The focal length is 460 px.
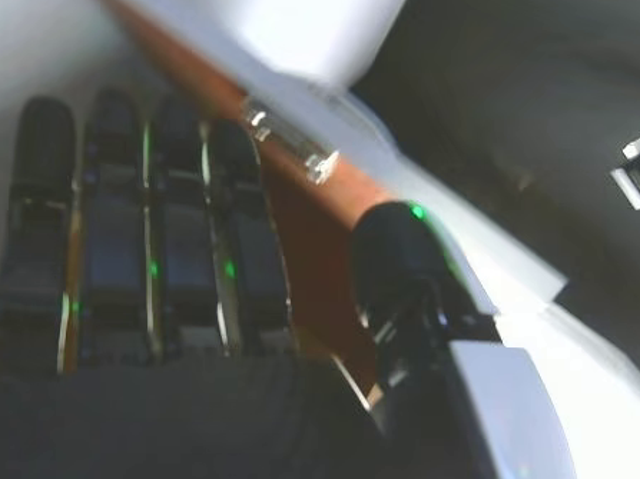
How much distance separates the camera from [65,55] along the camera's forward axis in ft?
0.817

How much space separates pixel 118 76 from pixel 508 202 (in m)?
0.730

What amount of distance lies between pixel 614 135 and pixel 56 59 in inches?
29.77

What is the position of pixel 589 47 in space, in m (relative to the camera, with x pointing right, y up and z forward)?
(0.384, 0.273, 0.701)

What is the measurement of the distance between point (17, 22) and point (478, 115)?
74.5 centimetres

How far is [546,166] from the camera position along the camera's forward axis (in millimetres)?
796

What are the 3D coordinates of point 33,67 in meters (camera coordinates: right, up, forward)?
(-0.148, 0.090, 0.235)

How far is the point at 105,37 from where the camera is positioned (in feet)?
0.877

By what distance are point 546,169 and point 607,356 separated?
0.318m

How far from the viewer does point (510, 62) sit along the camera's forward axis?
0.764m

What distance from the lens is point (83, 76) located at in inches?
10.69

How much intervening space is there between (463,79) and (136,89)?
63.4 centimetres

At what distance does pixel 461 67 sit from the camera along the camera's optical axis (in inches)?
31.83

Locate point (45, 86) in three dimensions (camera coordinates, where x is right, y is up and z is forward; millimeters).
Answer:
(-151, 85, 249)

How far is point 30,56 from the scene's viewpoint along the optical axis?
9.03 inches

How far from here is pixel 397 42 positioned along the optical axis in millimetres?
851

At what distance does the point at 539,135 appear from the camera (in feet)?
2.570

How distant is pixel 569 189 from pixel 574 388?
13.16 inches
